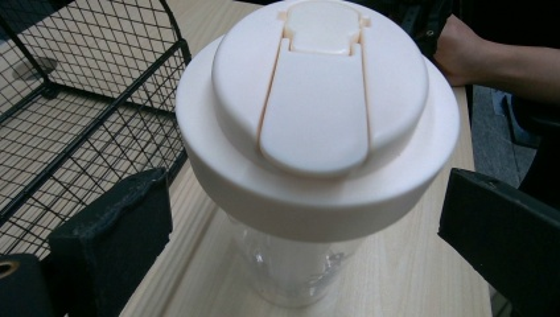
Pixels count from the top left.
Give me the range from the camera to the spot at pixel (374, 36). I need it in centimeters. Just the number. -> 8.6
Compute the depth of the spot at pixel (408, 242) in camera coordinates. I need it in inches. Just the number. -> 9.1
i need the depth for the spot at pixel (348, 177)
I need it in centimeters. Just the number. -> 6.5
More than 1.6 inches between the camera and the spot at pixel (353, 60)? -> yes
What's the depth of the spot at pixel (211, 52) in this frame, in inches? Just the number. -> 3.7
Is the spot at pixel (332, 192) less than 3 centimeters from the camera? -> no
